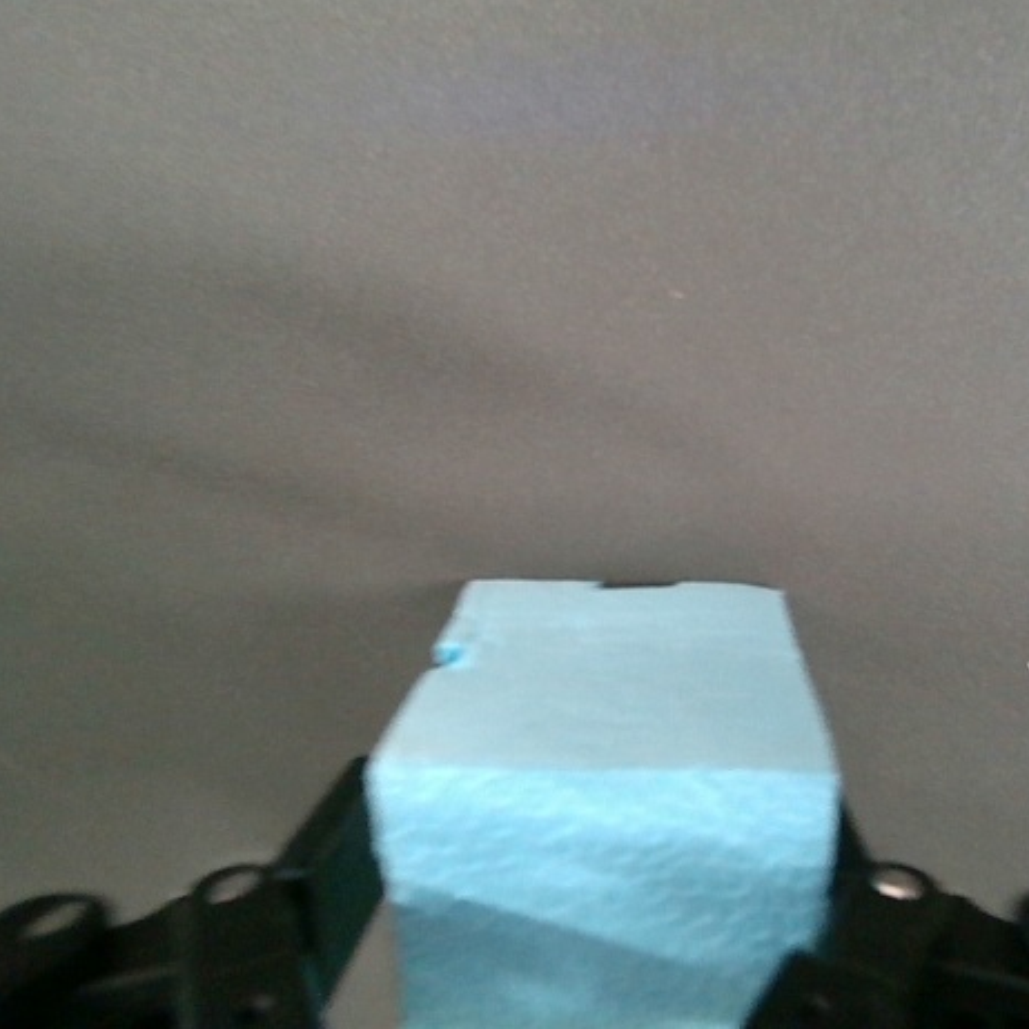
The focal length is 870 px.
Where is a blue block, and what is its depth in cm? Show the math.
Position in the image: (604, 789)
Endpoints: (370, 805), (838, 805)
Size in the image = 838 − 370 = 468 px
Physical size ≈ 6.0 cm
Depth = focal length × physical size ÷ size in the image = 870 × 6.0 ÷ 468 = 11.2 cm
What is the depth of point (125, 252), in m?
0.149
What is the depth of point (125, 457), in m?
0.159
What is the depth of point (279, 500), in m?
0.161
